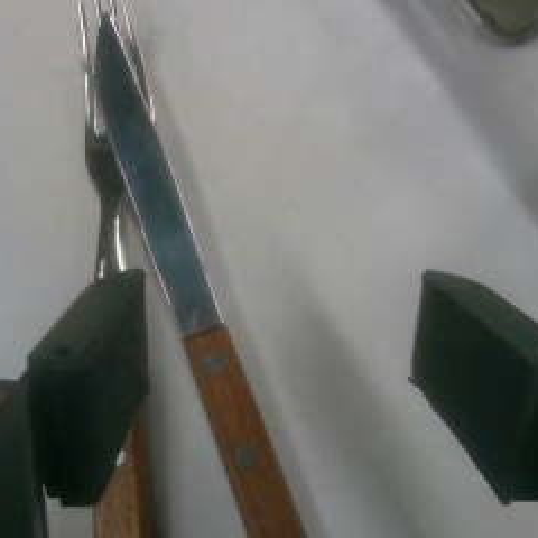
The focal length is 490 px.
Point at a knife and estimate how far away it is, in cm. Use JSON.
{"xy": [249, 458], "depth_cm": 13.3}
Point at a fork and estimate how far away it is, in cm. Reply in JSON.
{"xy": [124, 509], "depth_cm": 13.1}
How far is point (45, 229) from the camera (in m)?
0.161
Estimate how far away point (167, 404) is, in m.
0.147
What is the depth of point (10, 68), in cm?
17.3
